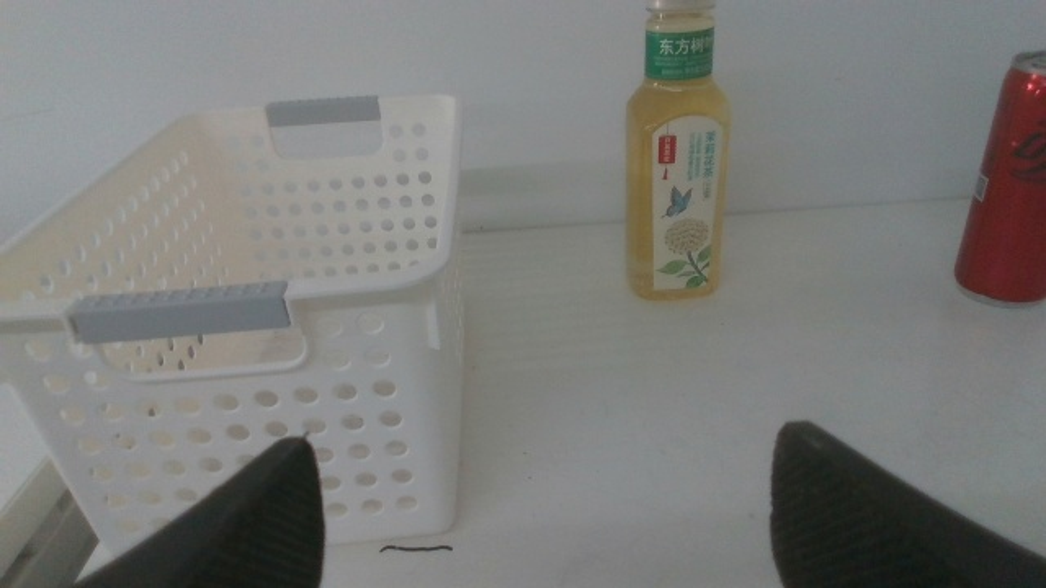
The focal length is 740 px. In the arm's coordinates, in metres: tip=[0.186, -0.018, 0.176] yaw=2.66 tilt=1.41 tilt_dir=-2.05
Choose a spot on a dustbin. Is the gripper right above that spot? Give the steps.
Dustbin: pixel (245, 327)
Spot straight below the gripper: below the picture
Error right in the picture ≈ -0.099 m
Error up in the picture ≈ 0.127 m
Picture right, in the arm's axes = (cos(yaw), sin(yaw)) = (cos(2.66), sin(2.66)) = (-0.886, 0.463)
Picture up, in the arm's axes = (-sin(yaw), cos(yaw)) = (-0.463, -0.886)
Move = error right * picture right + error up * picture up = -0.099 * (-0.886, 0.463) + 0.127 * (-0.463, -0.886) = (0.029, -0.158) m
New position = tip + move = (0.186, -0.018) + (0.029, -0.158) = (0.215, -0.176) m
Distance to move = sqrt(0.029^2 + (-0.158)^2) = 0.161 m
Lined up (within 0.02 m)? 0.161 >= 0.02, so no
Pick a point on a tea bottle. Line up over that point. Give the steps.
Tea bottle: pixel (677, 172)
Spot straight below the gripper: below the picture
Error right in the picture ≈ 0.093 m
Error up in the picture ≈ 0.353 m
Picture right, in the arm's axes = (cos(yaw), sin(yaw)) = (cos(2.66), sin(2.66)) = (-0.886, 0.463)
Picture up, in the arm's axes = (-sin(yaw), cos(yaw)) = (-0.463, -0.886)
Move = error right * picture right + error up * picture up = 0.093 * (-0.886, 0.463) + 0.353 * (-0.463, -0.886) = (-0.246, -0.270) m
New position = tip + move = (0.186, -0.018) + (-0.246, -0.270) = (-0.060, -0.288) m
Distance to move = sqrt((-0.246)^2 + (-0.270)^2) = 0.365 m
Lined up before moving (within 0.02 m)? 0.365 >= 0.02, so no
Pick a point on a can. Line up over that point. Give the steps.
Can: pixel (1010, 187)
Spot straight below the gripper: below the picture
Error right in the picture ≈ 0.282 m
Error up in the picture ≈ 0.320 m
Picture right, in the arm's axes = (cos(yaw), sin(yaw)) = (cos(2.66), sin(2.66)) = (-0.886, 0.463)
Picture up, in the arm's axes = (-sin(yaw), cos(yaw)) = (-0.463, -0.886)
Move = error right * picture right + error up * picture up = 0.282 * (-0.886, 0.463) + 0.320 * (-0.463, -0.886) = (-0.398, -0.153) m
New position = tip + move = (0.186, -0.018) + (-0.398, -0.153) = (-0.212, -0.171) m
Distance to move = sqrt((-0.398)^2 + (-0.153)^2) = 0.426 m
Lined up before moving (within 0.02 m)? 0.426 >= 0.02, so no
